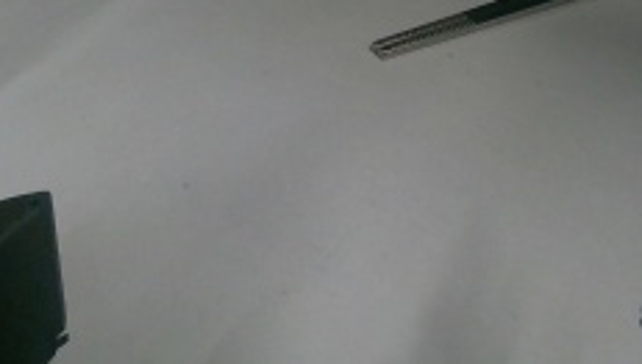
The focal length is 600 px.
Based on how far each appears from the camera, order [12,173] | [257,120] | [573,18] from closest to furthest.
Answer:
[12,173] < [257,120] < [573,18]

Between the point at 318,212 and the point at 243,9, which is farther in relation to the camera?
the point at 243,9

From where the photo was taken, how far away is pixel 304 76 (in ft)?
0.623

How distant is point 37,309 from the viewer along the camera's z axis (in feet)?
0.264

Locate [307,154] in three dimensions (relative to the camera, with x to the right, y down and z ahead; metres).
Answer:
(-0.004, -0.008, 0.170)

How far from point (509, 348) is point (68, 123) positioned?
12.9 cm

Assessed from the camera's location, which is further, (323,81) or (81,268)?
(323,81)

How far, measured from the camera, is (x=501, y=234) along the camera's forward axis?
0.162 metres

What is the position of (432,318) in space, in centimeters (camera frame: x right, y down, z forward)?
(2.6, 3.2, 14.3)

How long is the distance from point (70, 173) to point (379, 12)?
122 millimetres

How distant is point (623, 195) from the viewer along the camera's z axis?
0.178 m

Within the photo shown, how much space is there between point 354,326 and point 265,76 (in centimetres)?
8.6

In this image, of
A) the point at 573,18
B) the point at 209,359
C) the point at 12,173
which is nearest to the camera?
the point at 209,359

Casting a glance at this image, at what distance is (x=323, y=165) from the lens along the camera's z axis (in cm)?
16.8

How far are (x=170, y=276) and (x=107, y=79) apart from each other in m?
0.071

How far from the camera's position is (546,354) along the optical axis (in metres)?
0.142

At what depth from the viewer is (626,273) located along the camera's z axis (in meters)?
0.160

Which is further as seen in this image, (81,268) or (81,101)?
(81,101)

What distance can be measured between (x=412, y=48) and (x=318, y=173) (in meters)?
0.067

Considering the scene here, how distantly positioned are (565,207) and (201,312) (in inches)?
4.11

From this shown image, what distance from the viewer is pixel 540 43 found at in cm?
21.9

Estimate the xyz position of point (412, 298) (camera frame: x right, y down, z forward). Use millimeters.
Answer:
(22, 28, 146)

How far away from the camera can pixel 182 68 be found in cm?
18.4
